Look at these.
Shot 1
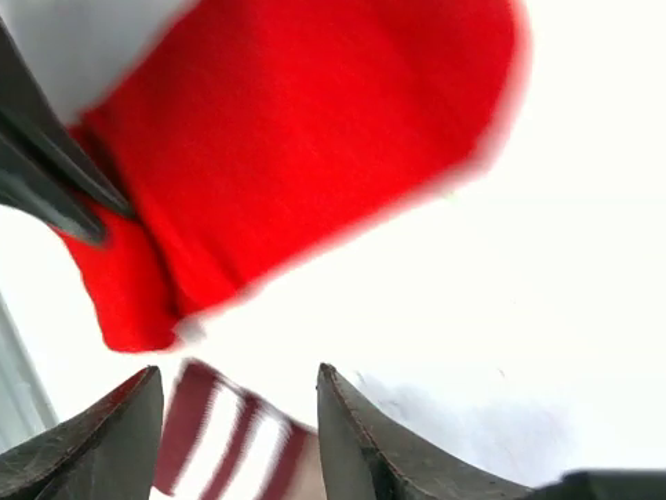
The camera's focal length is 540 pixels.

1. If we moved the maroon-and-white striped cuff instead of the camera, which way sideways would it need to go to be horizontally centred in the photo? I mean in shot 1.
right
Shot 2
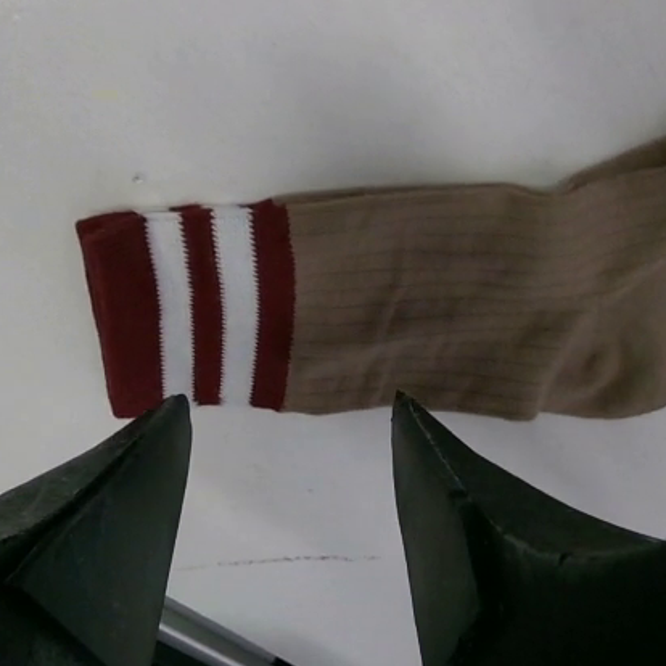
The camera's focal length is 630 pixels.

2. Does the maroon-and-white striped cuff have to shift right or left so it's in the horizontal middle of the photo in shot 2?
right
